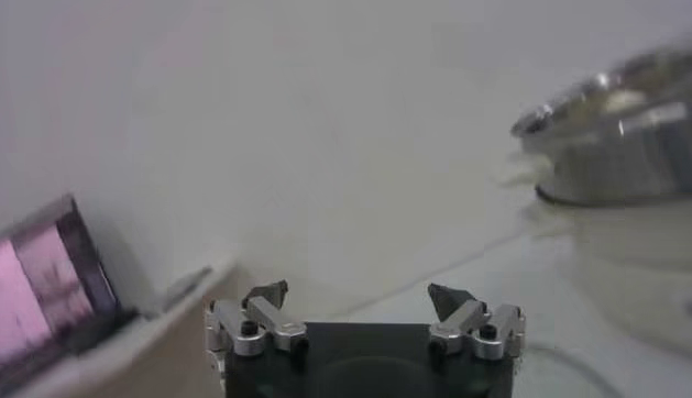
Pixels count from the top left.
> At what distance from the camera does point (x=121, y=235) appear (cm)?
around 75.1 cm
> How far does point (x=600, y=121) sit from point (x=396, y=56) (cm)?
around 42.8 cm
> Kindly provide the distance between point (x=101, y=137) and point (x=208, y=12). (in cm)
around 32.9 cm
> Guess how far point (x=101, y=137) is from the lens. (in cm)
around 72.0 cm
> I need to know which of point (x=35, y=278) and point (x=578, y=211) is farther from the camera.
point (x=35, y=278)
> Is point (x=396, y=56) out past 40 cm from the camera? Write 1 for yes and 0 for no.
1
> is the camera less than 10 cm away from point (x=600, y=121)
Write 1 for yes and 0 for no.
0
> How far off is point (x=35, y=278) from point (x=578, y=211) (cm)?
around 94.4 cm
